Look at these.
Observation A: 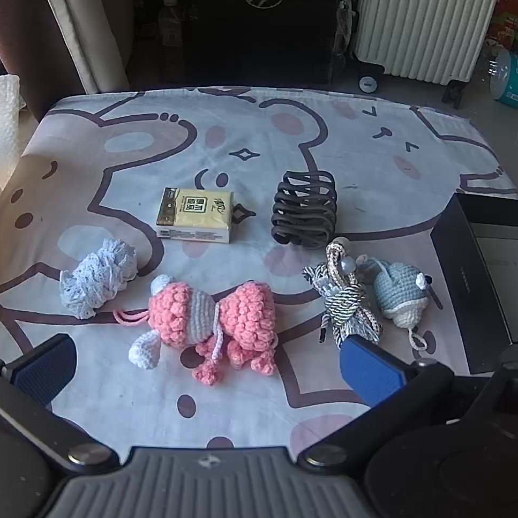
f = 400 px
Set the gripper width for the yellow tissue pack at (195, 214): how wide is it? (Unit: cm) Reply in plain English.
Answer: I'd put it at 7.4 cm.
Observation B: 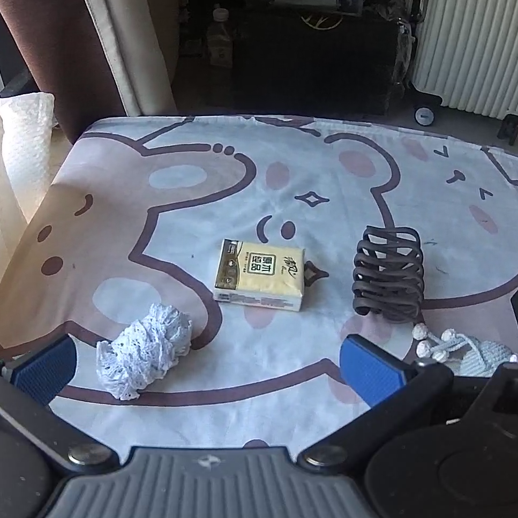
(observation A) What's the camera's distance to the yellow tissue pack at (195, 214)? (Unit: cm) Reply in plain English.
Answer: It's about 39.6 cm away.
